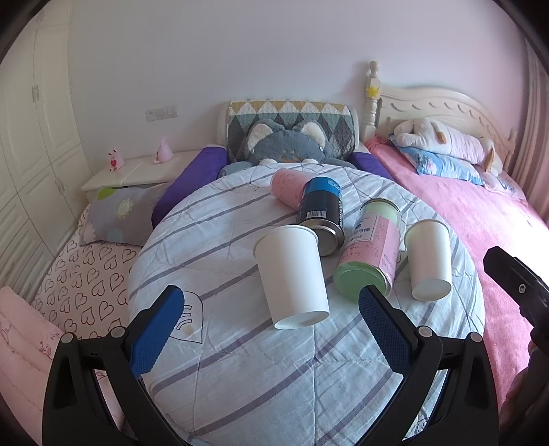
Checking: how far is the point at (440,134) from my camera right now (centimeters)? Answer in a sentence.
The camera is separated from the point at (440,134) by 78.5 cm.
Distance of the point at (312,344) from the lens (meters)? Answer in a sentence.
Along the camera's viewing axis, the point at (312,344) is 0.176 m out.
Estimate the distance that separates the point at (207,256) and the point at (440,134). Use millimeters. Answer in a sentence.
Going straight from the point at (207,256) to the point at (440,134) covers 1257 mm.
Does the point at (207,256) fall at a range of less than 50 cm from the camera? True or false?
true
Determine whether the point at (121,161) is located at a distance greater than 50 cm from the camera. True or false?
true
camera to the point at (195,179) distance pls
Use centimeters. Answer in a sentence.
The point at (195,179) is at a depth of 72.7 cm.
